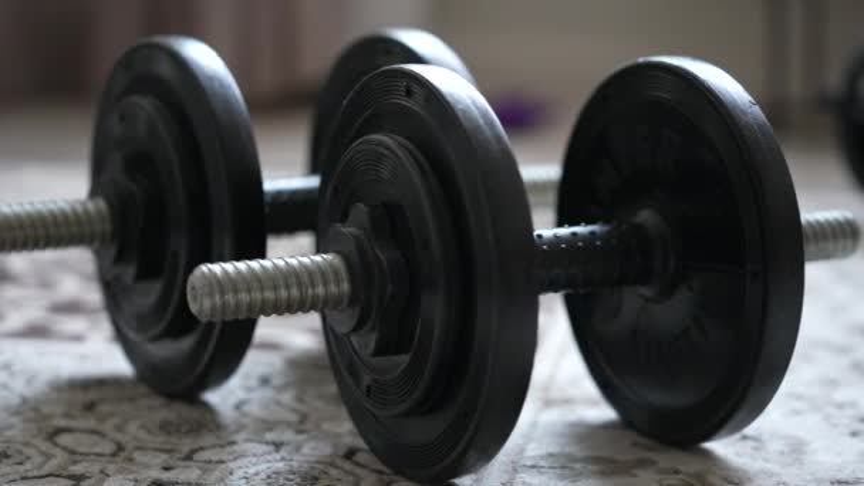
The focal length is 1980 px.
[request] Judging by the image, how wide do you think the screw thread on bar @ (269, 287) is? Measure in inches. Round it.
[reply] 1 inch
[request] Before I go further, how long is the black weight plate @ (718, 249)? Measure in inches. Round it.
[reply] 8 inches
